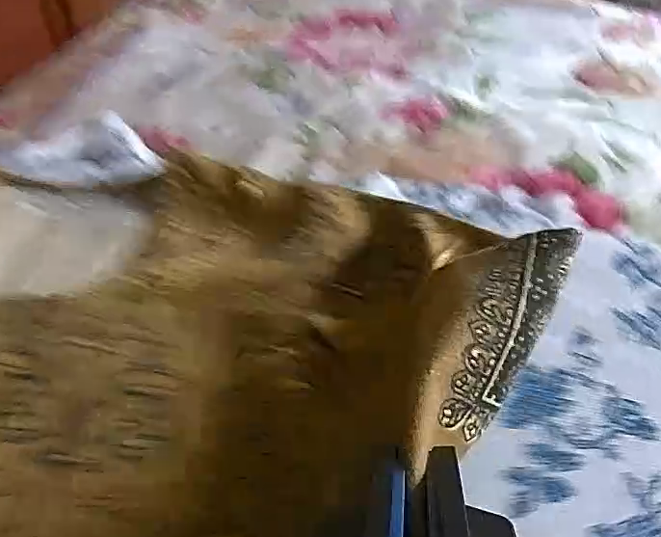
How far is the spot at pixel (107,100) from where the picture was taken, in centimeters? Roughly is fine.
90 cm

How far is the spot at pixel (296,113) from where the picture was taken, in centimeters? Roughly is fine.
82 cm

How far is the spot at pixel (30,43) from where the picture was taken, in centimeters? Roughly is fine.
107 cm

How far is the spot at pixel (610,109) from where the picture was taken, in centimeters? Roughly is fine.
77 cm

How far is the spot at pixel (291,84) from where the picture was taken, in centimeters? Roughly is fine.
90 cm

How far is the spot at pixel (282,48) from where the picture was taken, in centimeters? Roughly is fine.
101 cm

